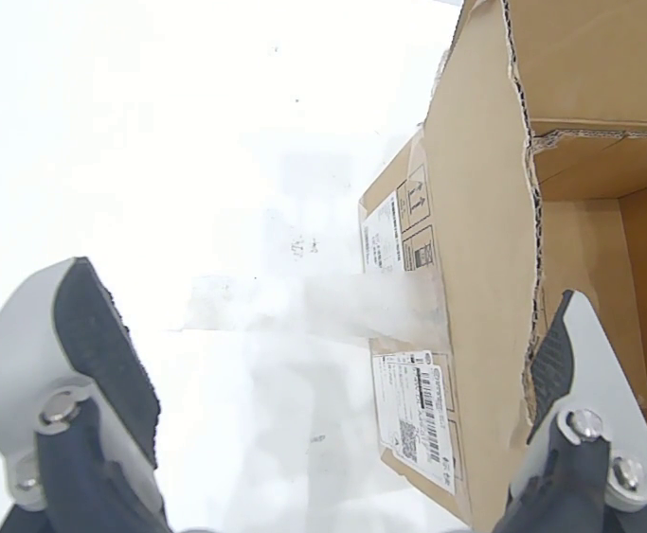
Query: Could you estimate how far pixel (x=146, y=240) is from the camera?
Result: That's 379 mm.
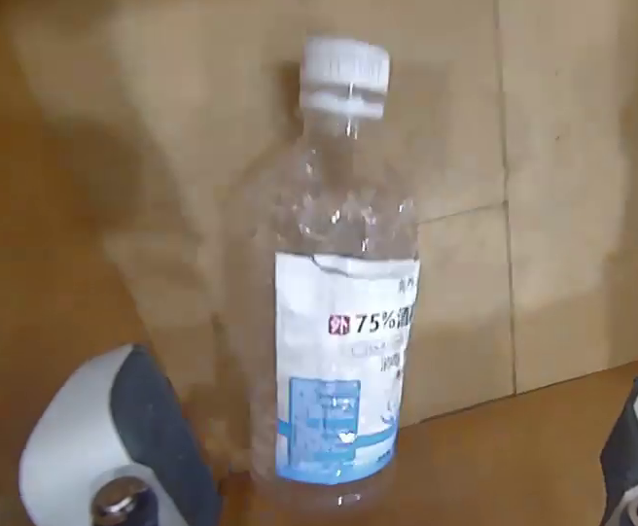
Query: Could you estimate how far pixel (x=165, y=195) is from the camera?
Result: That's 207 mm.
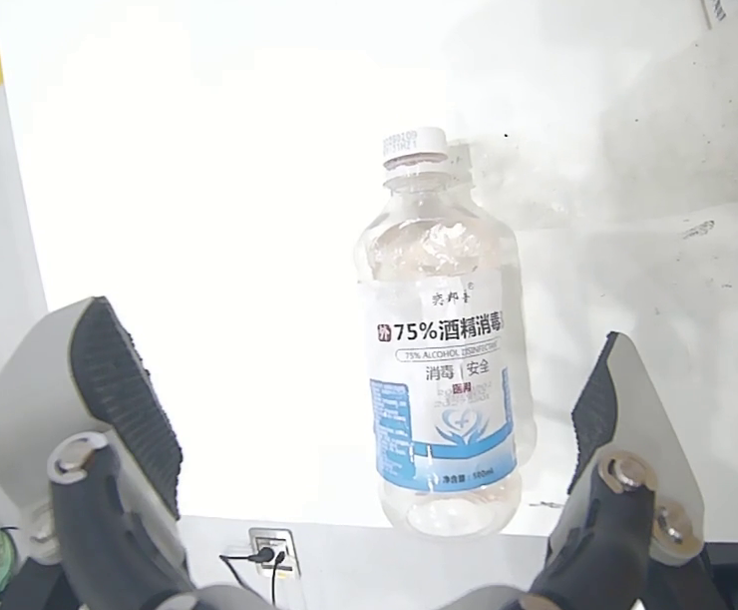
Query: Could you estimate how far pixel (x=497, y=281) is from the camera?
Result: That's 199 mm.
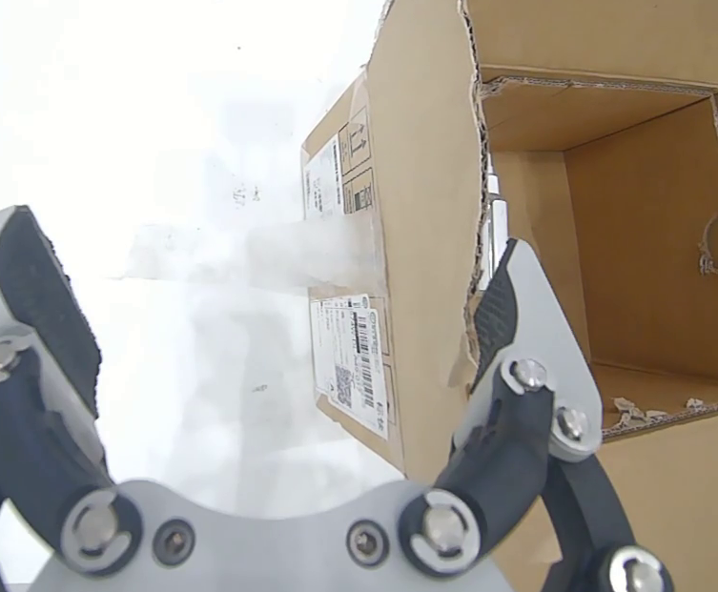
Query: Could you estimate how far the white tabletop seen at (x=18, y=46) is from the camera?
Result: That's 305 mm.
